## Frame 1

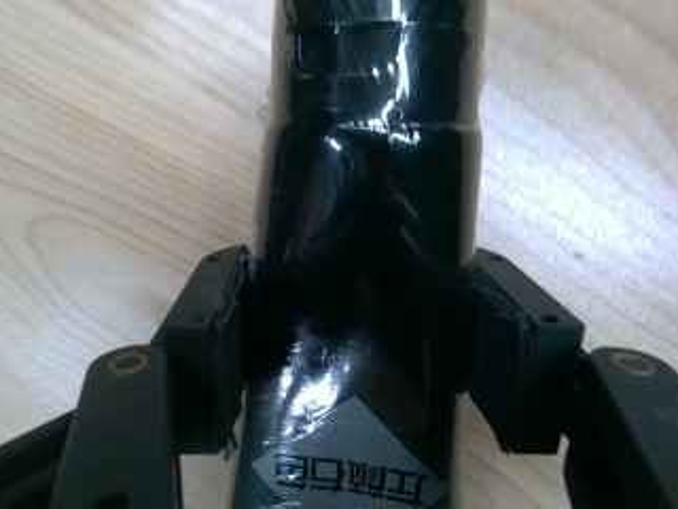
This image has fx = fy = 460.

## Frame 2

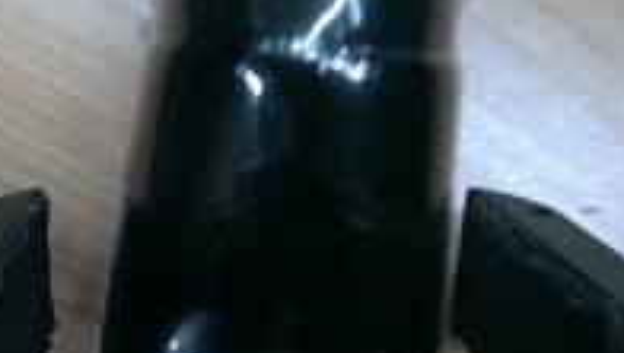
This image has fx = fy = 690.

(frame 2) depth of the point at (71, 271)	10.8 centimetres
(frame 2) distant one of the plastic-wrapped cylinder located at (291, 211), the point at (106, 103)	the point at (106, 103)
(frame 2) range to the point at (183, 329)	7.0 centimetres
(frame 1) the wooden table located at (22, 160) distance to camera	12.2 centimetres
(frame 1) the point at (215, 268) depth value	8.6 centimetres
